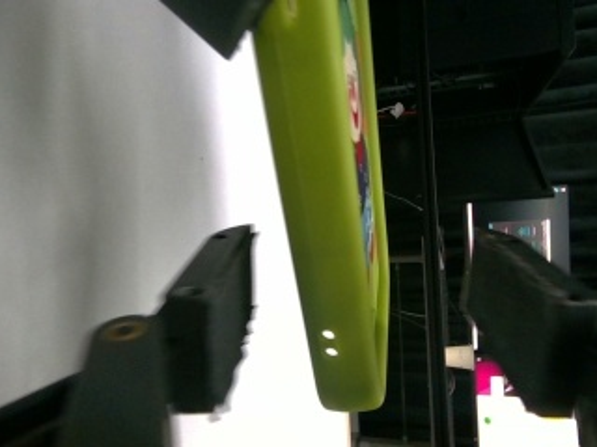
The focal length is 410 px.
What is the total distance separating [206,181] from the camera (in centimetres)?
20.0

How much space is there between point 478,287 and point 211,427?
0.150 meters

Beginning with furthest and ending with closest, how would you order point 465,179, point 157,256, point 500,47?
point 465,179 > point 500,47 > point 157,256

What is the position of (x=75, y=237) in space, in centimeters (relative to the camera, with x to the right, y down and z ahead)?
(-6.9, 0.4, 12.9)

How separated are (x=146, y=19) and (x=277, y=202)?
140 millimetres

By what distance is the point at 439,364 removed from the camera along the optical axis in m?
1.292

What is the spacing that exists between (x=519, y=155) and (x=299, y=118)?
1925 millimetres

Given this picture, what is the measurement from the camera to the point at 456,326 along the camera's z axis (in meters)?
2.011

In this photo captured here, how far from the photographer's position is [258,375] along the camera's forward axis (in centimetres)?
23.7

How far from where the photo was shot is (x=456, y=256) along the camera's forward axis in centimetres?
199.8

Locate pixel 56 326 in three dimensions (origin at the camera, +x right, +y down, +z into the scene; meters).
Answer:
(-0.070, 0.030, 0.121)

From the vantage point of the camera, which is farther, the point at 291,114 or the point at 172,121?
the point at 172,121

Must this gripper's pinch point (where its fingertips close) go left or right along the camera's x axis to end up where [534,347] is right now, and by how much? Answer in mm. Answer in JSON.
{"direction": "right", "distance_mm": 26}

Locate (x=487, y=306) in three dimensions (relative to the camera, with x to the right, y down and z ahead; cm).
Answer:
(4.2, 1.9, 8.8)

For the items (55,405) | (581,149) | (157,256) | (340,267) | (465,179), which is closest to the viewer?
(55,405)

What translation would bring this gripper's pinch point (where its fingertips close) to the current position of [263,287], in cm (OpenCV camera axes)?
(-3.6, 3.3, 14.1)

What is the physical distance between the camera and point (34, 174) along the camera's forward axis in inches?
4.64

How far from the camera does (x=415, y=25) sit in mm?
1260

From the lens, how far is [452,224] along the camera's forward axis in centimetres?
198.6

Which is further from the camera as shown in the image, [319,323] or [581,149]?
[581,149]

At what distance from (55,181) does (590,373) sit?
0.455ft

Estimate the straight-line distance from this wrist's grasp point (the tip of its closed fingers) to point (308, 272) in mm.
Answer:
26

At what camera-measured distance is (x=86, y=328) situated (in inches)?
5.16

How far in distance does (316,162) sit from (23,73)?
0.322 ft

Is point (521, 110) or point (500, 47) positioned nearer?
point (500, 47)

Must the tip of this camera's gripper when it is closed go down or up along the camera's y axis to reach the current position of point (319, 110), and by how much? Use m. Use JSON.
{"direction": "up", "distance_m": 0.025}

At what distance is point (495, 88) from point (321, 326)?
214.7cm
